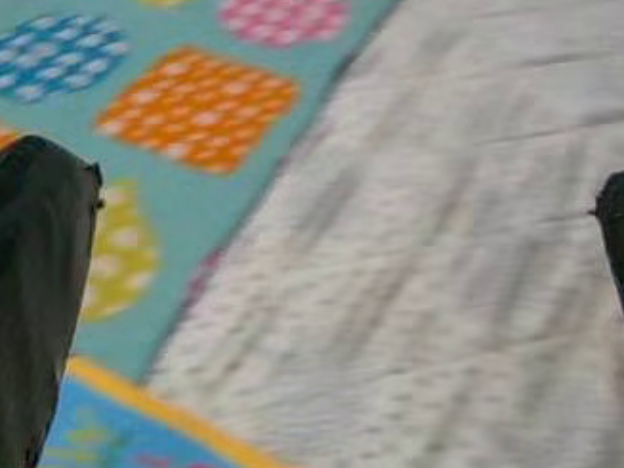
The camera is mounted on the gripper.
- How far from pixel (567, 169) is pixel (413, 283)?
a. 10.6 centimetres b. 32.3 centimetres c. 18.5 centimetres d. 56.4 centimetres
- c.
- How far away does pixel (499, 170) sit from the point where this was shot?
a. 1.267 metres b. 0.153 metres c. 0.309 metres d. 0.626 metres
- d.
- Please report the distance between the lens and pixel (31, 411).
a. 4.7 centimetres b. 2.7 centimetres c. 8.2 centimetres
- c.
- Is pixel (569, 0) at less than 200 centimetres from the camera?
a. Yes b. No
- a.
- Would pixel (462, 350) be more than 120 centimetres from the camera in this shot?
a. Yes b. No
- b.
